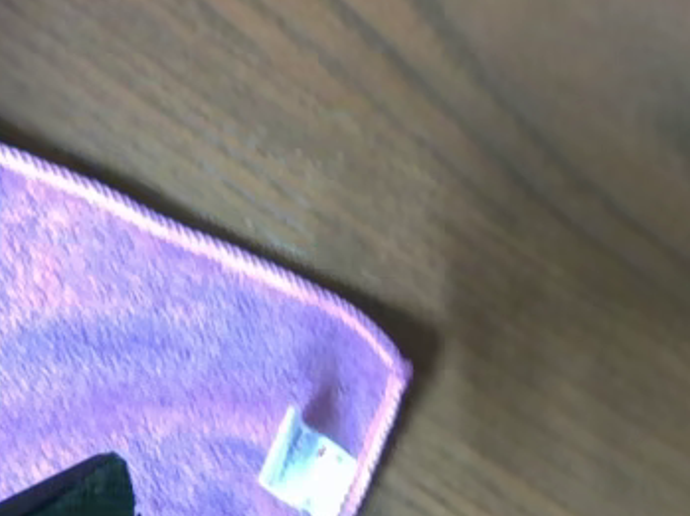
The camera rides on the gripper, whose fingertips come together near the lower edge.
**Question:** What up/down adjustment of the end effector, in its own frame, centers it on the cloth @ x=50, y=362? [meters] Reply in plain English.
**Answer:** In the gripper's frame, the vertical correction needed to align with the cloth @ x=50, y=362 is 0.025 meters down.

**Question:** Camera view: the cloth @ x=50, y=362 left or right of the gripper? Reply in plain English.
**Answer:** In this image, the cloth @ x=50, y=362 sits on the gripper's left.

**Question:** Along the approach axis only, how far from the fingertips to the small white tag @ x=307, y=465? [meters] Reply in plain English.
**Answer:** The gripper's remaining advance to be level with the small white tag @ x=307, y=465 is 0.074 meters.

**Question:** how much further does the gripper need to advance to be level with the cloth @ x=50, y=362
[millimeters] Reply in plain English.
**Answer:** Moving straight along its axis, the tool tip reaches the level of the cloth @ x=50, y=362 after 82 millimeters.

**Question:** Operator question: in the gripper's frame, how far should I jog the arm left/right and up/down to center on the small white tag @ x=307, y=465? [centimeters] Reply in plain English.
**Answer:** To center the small white tag @ x=307, y=465 on the tool axis, the gripper moves 3.9 centimeters left and 5.5 centimeters down.

